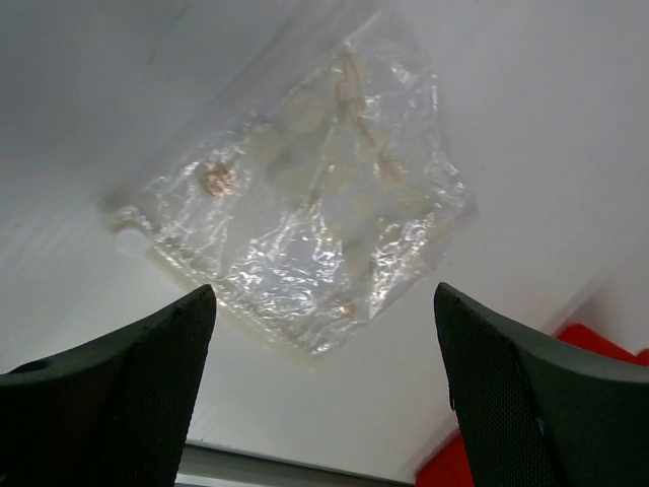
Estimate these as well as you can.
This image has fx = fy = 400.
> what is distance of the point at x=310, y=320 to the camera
26.6 centimetres
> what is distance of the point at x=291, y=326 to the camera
26.1 centimetres
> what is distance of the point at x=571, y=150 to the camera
30.6 centimetres
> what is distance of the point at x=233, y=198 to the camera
20.4 centimetres
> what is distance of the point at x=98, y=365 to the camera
7.6 centimetres
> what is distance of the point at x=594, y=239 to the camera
38.6 centimetres
